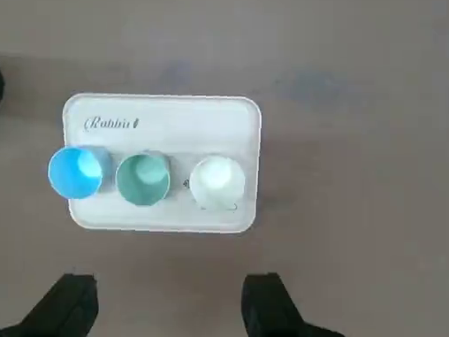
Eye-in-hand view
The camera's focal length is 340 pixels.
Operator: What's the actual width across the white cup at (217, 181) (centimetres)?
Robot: 8.9 centimetres
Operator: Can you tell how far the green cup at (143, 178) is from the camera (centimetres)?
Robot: 55.0 centimetres
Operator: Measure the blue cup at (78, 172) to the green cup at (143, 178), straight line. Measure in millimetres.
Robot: 101 millimetres
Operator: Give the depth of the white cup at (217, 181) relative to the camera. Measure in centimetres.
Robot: 55.8 centimetres
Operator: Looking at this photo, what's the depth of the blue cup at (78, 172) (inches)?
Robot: 20.7 inches
